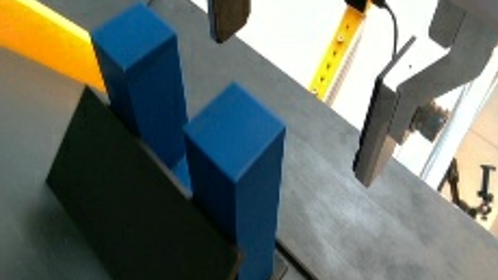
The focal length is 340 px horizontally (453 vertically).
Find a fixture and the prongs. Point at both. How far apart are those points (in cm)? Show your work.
Fixture: at (120, 244), depth ~ 16.8 cm
Prongs: at (239, 179), depth ~ 12.6 cm
Difference in the image plane ~ 6.8 cm
Depth difference = 16.8 - 12.6 = 4.2 cm
Total distance = sqrt(difference in the image plane**2 + depth difference**2) = sqrt(6.8**2 + 4.2**2) = 8.0 cm
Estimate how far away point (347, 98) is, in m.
0.591
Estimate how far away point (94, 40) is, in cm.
16.2
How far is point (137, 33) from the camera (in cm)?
16.5
